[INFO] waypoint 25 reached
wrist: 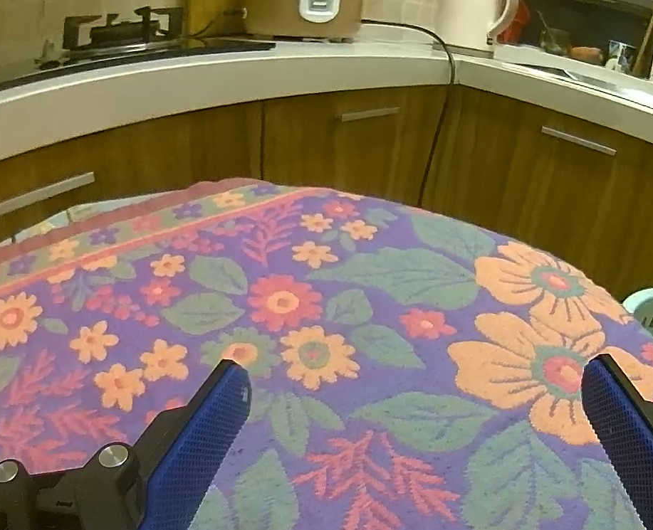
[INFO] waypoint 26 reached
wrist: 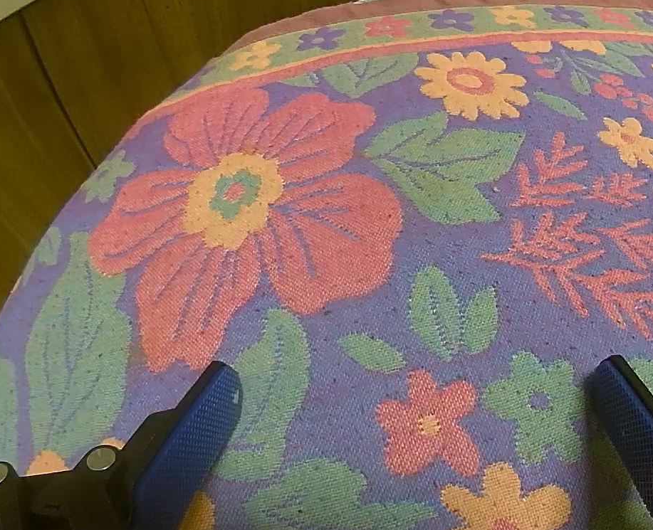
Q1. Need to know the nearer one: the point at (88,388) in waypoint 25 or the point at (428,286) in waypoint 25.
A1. the point at (88,388) in waypoint 25

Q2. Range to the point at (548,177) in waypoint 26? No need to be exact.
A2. 14 cm

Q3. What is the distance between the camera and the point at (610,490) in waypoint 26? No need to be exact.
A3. 8 cm

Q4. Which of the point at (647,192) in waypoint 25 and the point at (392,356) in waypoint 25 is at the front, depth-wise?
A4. the point at (392,356) in waypoint 25

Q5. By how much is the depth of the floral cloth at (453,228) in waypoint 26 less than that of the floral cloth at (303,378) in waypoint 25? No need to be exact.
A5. 8 cm

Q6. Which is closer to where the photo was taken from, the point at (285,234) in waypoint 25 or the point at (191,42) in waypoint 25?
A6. the point at (285,234) in waypoint 25

